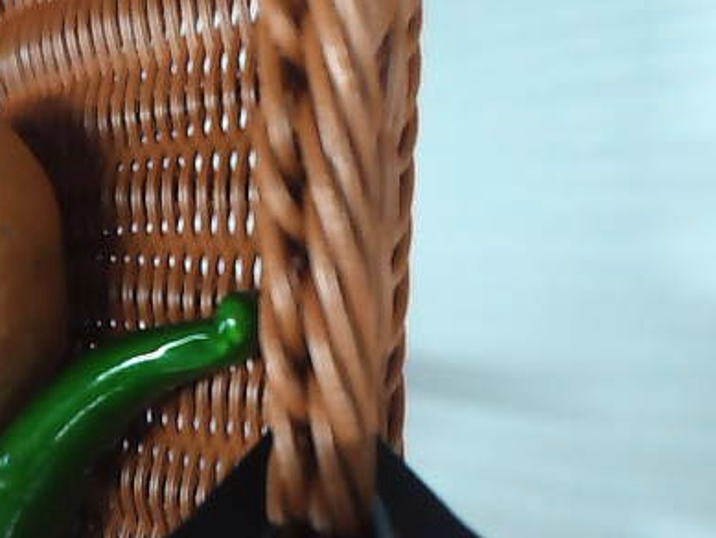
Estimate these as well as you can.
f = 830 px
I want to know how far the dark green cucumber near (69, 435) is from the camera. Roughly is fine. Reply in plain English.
The camera sees the dark green cucumber near (69, 435) at a depth of 17 cm.
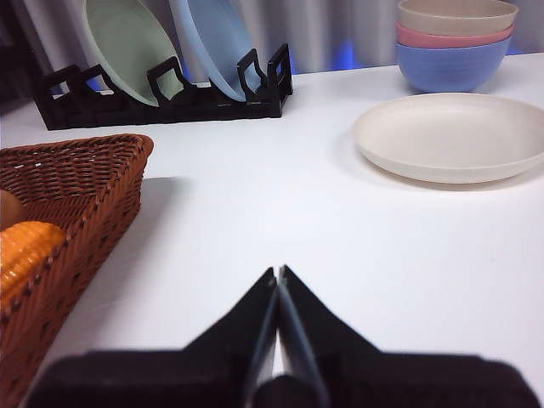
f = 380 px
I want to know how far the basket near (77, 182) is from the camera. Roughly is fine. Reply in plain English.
The camera sees the basket near (77, 182) at a depth of 39 cm.
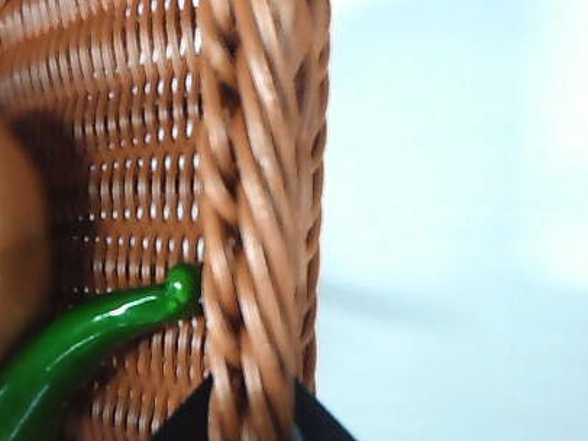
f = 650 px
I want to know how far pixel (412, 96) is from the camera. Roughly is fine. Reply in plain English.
The camera sees pixel (412, 96) at a depth of 31 cm.
